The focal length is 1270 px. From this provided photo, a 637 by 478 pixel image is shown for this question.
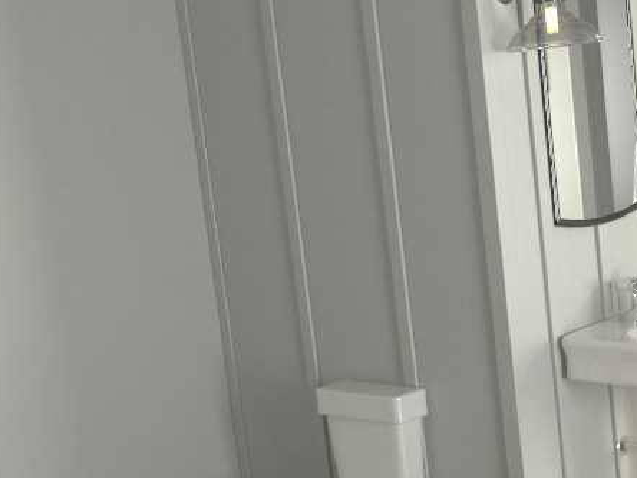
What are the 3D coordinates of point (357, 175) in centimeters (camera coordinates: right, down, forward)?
(11, -17, 347)

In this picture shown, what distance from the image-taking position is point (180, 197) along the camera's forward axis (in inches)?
154

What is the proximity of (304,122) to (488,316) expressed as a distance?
80 centimetres

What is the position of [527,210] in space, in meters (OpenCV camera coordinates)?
(0.53, -0.07, 3.20)

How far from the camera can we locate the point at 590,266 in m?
3.39

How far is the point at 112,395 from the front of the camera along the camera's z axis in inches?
148

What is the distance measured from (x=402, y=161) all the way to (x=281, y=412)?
0.97 metres

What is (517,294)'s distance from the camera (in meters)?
3.16

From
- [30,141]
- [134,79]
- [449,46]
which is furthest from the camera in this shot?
[134,79]

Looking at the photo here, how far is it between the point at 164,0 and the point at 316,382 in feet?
4.05

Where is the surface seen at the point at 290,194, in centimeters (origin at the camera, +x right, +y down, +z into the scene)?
(-8, -13, 367)

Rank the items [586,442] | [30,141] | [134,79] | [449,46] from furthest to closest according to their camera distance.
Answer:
[134,79]
[30,141]
[586,442]
[449,46]

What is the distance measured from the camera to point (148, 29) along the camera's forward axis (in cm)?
385

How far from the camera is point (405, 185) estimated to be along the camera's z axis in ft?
11.0

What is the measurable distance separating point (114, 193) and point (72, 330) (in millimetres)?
422

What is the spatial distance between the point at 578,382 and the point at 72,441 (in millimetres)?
1448

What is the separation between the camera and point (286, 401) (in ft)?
12.6

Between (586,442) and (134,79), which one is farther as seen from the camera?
(134,79)

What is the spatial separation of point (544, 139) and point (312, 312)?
0.89 meters

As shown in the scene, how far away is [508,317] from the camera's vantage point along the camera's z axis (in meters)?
3.14

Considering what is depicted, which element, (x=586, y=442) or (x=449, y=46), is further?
(x=586, y=442)

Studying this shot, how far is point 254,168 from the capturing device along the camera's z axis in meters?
3.78
